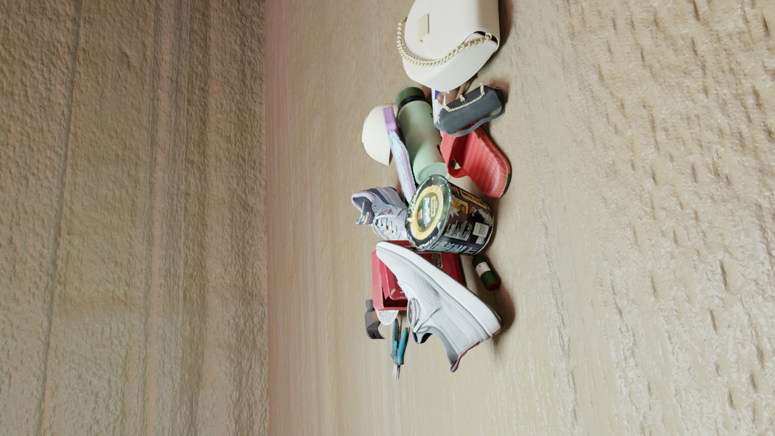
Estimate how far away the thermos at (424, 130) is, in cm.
117.2
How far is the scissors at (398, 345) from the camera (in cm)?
131.2
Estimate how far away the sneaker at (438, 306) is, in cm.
96.1
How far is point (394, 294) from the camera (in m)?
1.027
